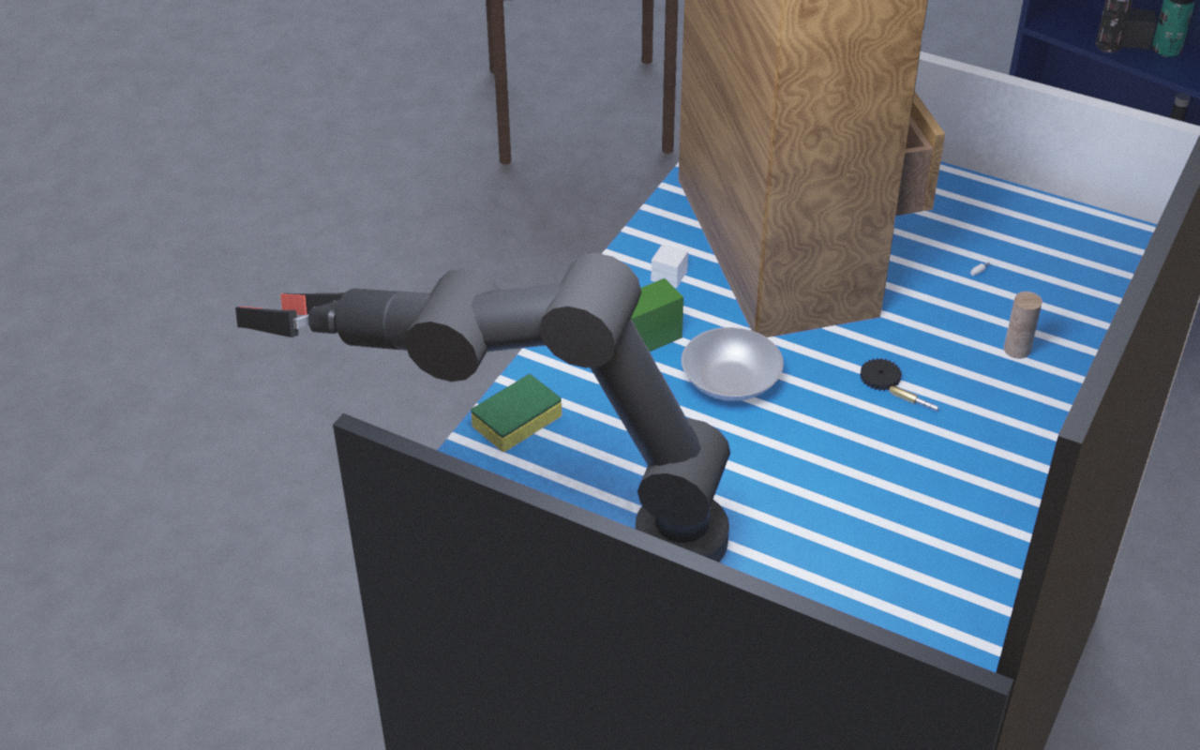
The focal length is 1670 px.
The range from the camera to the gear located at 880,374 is 2.11 metres.
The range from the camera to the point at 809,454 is 2.02 metres.
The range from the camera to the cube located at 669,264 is 2.22 metres.
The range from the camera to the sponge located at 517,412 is 2.03 metres.
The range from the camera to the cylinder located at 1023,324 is 2.10 metres.
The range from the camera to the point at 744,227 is 2.13 metres.
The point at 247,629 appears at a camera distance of 2.89 metres.
